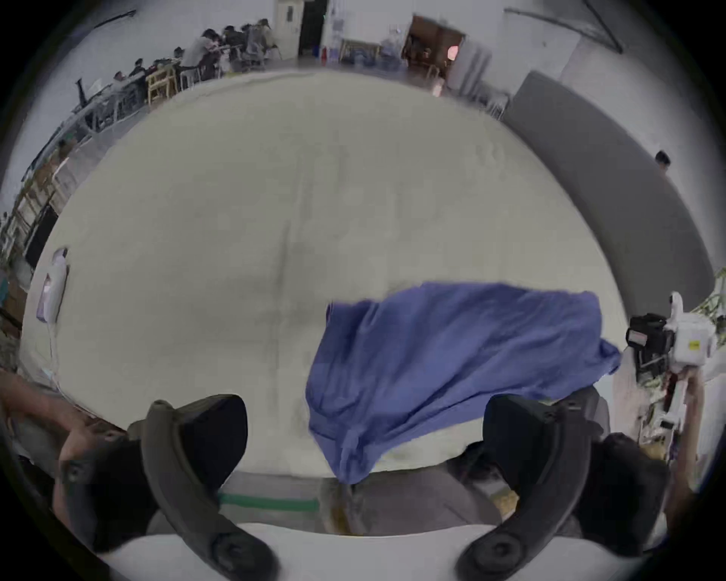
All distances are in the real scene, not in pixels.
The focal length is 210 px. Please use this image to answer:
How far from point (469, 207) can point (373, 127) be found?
1.029 feet

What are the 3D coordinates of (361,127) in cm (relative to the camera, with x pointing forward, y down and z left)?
(43.0, -40.3, 0.5)

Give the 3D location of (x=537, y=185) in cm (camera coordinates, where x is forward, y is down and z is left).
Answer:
(58.0, -40.8, -66.8)

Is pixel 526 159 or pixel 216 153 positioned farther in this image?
pixel 526 159

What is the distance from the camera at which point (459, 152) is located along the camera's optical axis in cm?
48.7

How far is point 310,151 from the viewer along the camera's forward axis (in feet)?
1.31

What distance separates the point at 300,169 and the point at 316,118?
17.6 centimetres

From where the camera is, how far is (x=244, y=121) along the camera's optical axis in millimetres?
374

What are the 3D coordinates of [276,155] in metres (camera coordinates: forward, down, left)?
(0.391, -0.301, 0.192)

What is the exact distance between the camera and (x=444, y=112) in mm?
677

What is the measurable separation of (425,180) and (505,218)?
0.26m

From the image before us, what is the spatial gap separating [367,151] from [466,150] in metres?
0.32

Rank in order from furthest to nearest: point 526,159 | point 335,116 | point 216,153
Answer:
point 526,159, point 335,116, point 216,153

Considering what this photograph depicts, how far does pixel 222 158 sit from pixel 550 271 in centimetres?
94.6

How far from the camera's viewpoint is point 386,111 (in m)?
0.51

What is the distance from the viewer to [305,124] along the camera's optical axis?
0.41 metres

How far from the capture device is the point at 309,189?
402 millimetres

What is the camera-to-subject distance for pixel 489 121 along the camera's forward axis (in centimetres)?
87.1

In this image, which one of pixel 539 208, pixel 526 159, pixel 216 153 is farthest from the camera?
pixel 526 159

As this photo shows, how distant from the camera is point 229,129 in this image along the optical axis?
1.174ft

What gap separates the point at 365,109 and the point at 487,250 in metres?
0.53

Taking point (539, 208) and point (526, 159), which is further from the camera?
point (526, 159)

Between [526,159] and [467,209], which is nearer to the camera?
[467,209]
